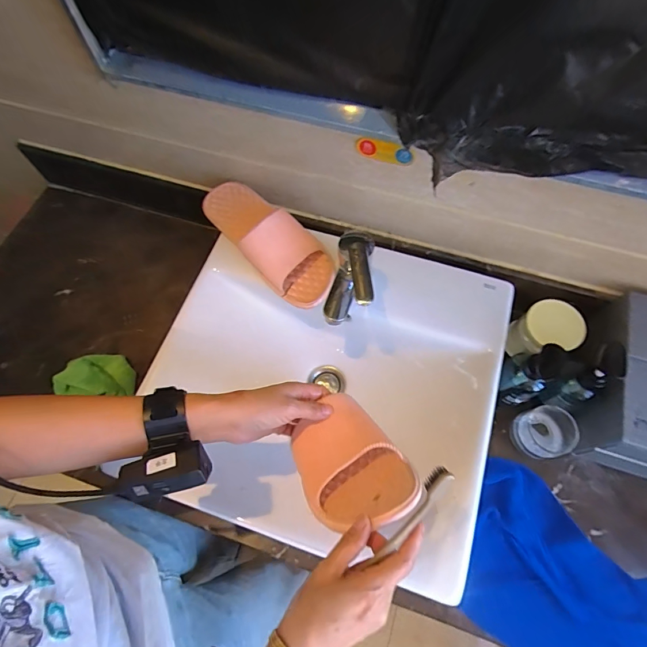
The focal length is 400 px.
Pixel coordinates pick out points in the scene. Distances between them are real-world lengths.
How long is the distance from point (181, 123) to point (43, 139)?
351mm

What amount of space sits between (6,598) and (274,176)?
57.6 cm

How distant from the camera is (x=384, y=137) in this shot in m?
0.484

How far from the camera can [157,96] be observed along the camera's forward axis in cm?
55.5

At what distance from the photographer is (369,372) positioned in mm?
635

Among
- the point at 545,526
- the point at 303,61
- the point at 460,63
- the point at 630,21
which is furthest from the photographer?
the point at 545,526

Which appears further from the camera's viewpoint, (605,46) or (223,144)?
(223,144)

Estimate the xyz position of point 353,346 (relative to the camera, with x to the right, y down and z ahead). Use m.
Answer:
(0.048, 0.037, 0.656)

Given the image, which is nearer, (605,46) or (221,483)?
(605,46)

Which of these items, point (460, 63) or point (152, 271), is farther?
point (152, 271)

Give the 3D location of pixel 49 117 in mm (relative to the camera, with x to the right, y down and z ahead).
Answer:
(-476, -357, 696)

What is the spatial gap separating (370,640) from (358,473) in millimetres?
959

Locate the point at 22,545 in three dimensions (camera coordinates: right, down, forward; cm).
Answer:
(-18.7, 13.8, 24.9)

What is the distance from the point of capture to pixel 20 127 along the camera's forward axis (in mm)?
742

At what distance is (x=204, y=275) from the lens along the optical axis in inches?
24.09

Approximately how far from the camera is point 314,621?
29.6cm

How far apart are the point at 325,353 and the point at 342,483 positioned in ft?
0.894

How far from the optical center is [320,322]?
64.2 centimetres

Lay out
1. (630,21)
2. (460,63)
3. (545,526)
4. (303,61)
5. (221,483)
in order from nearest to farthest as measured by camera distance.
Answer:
(630,21)
(460,63)
(303,61)
(221,483)
(545,526)

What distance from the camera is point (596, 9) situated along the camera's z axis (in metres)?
0.309

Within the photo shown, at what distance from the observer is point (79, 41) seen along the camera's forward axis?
0.507 m

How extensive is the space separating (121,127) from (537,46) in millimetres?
607

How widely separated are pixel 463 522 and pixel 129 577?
353mm
